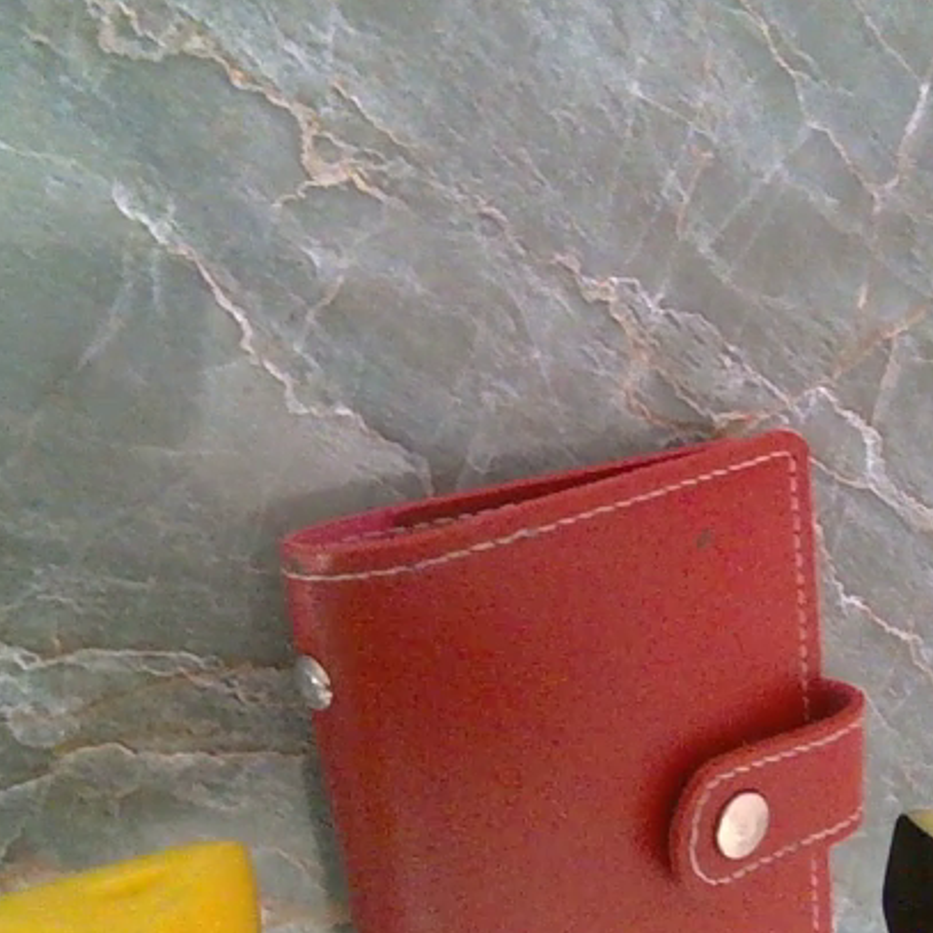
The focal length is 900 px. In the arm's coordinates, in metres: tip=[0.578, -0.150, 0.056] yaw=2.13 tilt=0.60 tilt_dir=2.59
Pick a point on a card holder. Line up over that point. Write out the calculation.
Card holder: pixel (569, 757)
Where the gripper would land: (490, 789)
Offset right in the image ≈ 0.011 m
Offset up in the image ≈ 0.001 m
Image right, in the arm's axes = (cos(yaw), sin(yaw)) = (cos(2.13), sin(2.13)) = (-0.531, 0.848)
Image up, in the arm's axes = (-sin(yaw), cos(yaw)) = (-0.848, -0.531)
Move = offset right × image right + offset up × image up = 0.011 × (-0.531, 0.848) + 0.001 × (-0.848, -0.531) = (-0.007, 0.009) m
Target = tip + move = (0.578, -0.150) + (-0.007, 0.009) = (0.571, -0.141) m
Length of the move = √((-0.007)² + 0.009²) = 0.011 m
Lined up before moving (within 0.02 m)? 0.011 < 0.02, so yes
